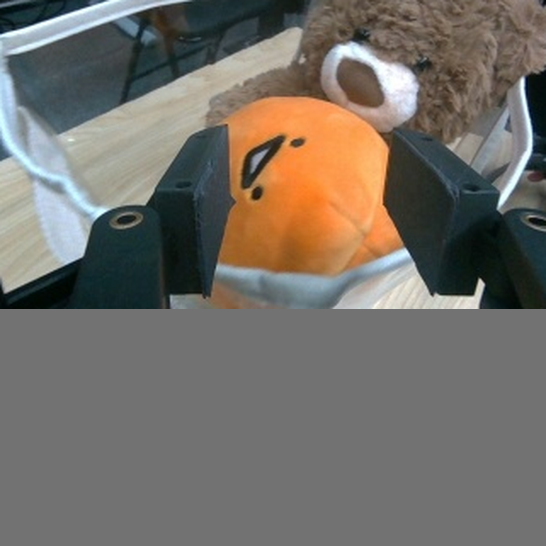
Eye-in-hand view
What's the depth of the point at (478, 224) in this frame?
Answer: 75 millimeters
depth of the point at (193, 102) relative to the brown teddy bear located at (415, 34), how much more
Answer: 285 millimeters
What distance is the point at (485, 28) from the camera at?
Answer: 197 millimeters
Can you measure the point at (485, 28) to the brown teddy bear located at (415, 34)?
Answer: 40 millimeters
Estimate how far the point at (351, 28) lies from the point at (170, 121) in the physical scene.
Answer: 296 millimeters
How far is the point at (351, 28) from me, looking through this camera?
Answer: 211 millimeters
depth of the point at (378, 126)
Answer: 213 millimeters
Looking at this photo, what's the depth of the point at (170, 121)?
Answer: 451 millimeters
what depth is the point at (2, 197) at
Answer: 355 millimeters
